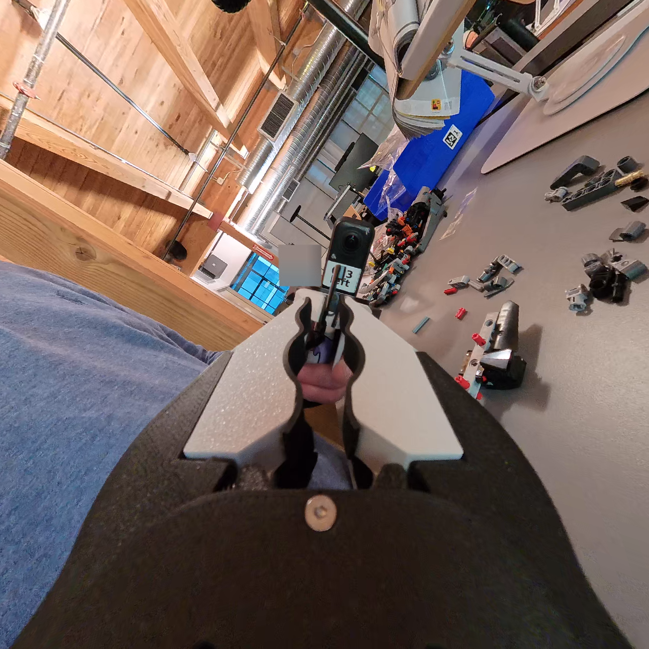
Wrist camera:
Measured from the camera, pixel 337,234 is 29.3 centimeters away.
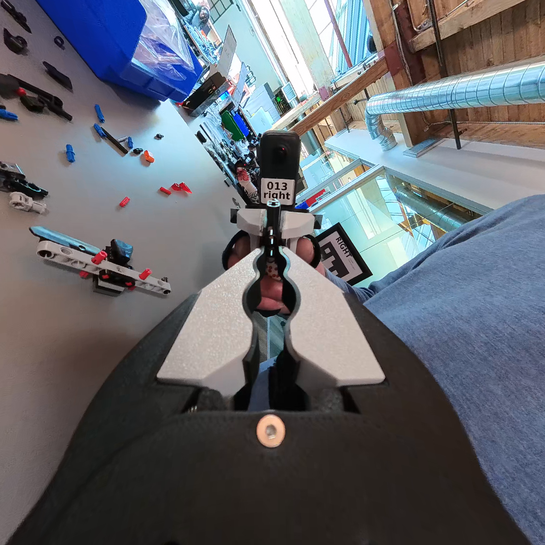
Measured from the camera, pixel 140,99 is 38.0 centimeters away.
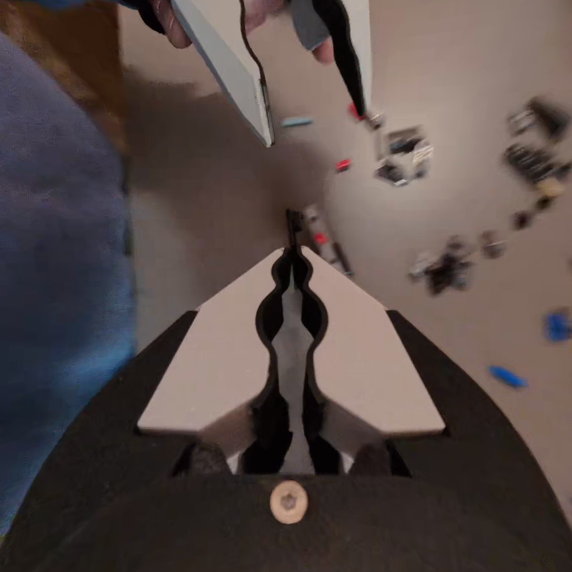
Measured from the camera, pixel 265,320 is 9.5 centimeters away.
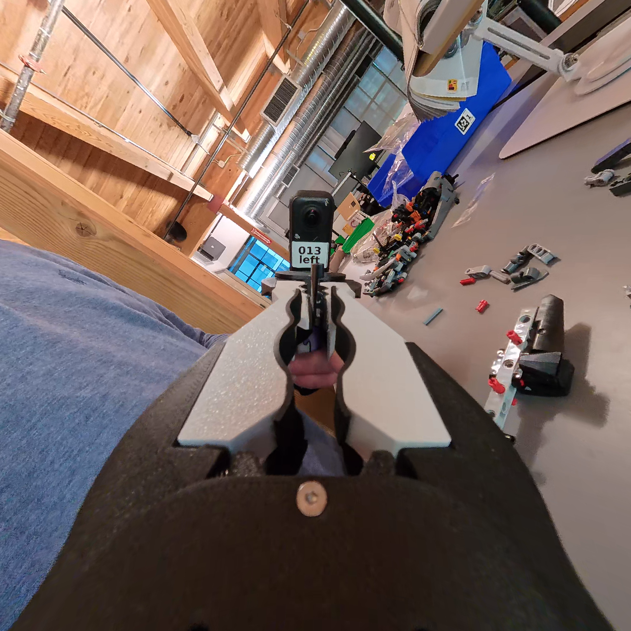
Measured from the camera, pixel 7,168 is 65.6 centimeters away.
